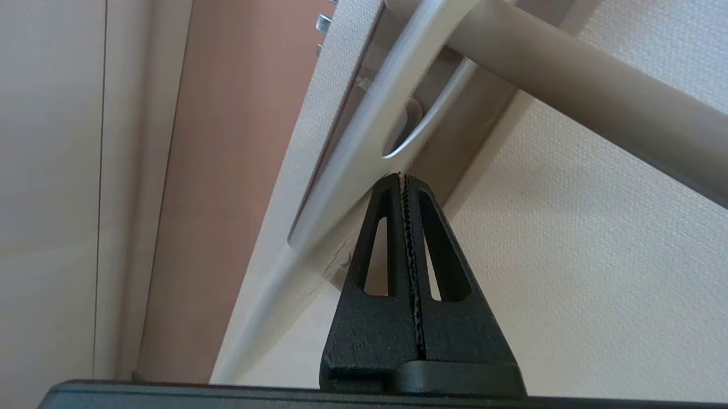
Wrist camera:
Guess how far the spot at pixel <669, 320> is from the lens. 5 inches
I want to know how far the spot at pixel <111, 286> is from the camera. 23 inches
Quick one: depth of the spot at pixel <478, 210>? 6 inches
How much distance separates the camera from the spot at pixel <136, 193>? 21 inches
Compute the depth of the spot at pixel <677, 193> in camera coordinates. 5 inches
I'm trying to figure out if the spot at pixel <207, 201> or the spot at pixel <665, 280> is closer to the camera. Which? the spot at pixel <665, 280>
